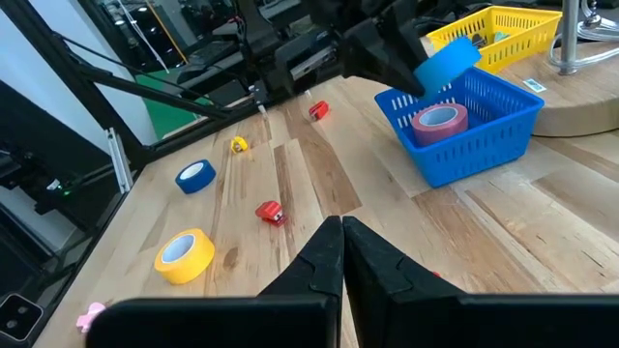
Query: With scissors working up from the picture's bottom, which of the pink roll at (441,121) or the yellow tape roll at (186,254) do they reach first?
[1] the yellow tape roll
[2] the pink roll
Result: 1
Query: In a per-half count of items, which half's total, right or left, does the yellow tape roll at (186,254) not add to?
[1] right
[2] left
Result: 1
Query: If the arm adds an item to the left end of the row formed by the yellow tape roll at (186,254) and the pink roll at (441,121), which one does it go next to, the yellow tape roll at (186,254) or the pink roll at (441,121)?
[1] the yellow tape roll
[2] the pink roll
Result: 1
